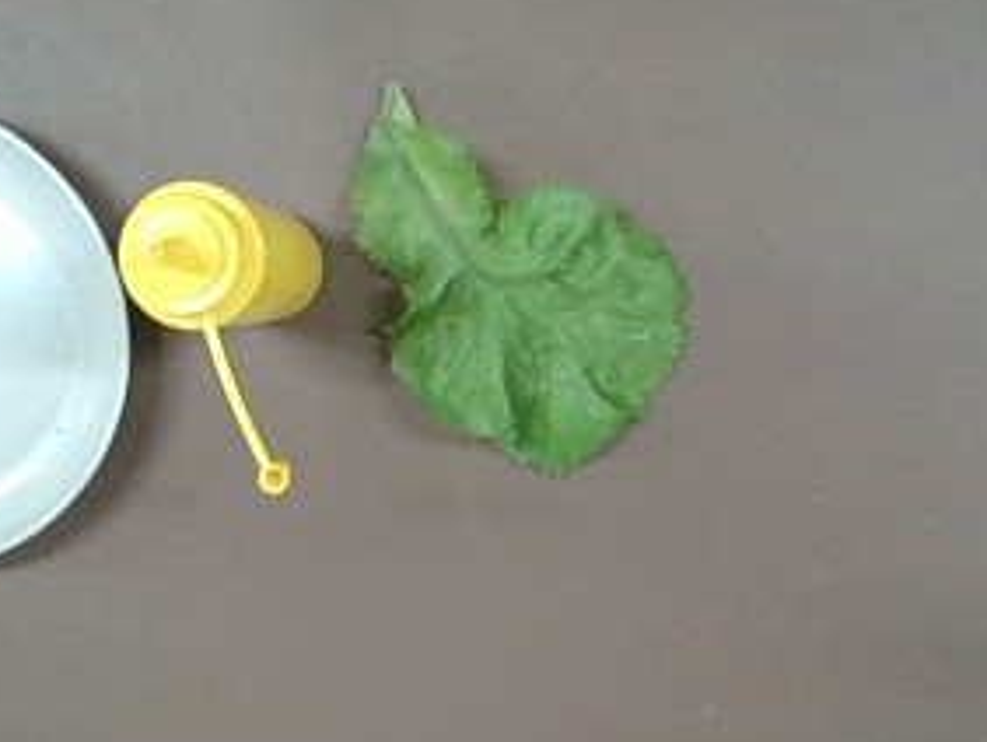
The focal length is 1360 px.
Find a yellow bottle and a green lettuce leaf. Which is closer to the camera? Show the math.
Yellow bottle: pixel (211, 260), depth ≈ 43.1 cm
Green lettuce leaf: pixel (540, 330), depth ≈ 56.6 cm
Compare the depths: 43.1 < 56.6
Closer to the camera: yellow bottle
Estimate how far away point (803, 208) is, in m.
0.569
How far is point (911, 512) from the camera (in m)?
0.586
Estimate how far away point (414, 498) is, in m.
0.592
